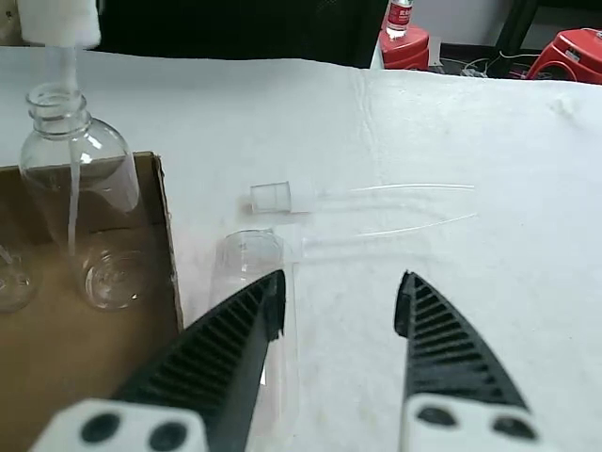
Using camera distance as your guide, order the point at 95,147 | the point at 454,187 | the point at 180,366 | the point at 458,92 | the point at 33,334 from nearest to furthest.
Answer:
the point at 180,366
the point at 95,147
the point at 33,334
the point at 454,187
the point at 458,92

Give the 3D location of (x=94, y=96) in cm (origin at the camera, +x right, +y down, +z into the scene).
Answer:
(-18.2, -11.1, 36.3)

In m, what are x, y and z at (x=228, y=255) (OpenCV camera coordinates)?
(-0.048, 0.018, 0.253)

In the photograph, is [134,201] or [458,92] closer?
[134,201]

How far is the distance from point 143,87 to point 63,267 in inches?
8.15

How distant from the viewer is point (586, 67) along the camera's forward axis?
1.082m

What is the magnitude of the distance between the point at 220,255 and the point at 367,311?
3.62 inches

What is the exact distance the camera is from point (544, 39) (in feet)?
5.335

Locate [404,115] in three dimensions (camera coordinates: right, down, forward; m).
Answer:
(0.088, -0.101, 0.388)

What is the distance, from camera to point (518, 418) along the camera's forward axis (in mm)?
71

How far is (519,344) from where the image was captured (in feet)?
0.761

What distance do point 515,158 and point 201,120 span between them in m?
0.264

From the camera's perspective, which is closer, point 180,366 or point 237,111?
point 180,366

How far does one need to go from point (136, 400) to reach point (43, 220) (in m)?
0.188

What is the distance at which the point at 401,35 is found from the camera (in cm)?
111.5

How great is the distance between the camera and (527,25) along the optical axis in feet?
4.928

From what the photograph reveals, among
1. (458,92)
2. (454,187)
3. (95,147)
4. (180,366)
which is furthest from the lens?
(458,92)

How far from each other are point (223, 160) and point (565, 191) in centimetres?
26.6

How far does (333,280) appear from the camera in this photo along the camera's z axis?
249 millimetres

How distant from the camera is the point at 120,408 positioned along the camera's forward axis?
7.4 cm

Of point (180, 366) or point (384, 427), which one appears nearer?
point (180, 366)

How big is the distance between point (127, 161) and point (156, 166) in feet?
0.139

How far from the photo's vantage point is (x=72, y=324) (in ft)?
0.695
